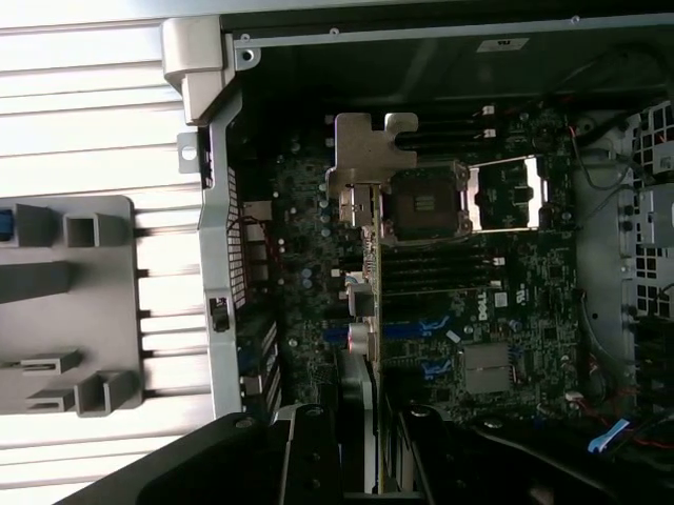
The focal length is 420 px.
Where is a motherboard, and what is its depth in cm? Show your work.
Position in the image: (478, 304)
Edge pixels: (277, 271), (575, 263)
Span in pixels = √((575 − 277)² + (271 − 263)²) = 298 px
Real span ≈ 28.1 cm
Depth = focal length × real span ÷ span in pixels = 420 × 28.1 ÷ 298 = 39.6 cm
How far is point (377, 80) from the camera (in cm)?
32.6
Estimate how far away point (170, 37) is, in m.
0.231
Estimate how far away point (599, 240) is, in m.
0.405
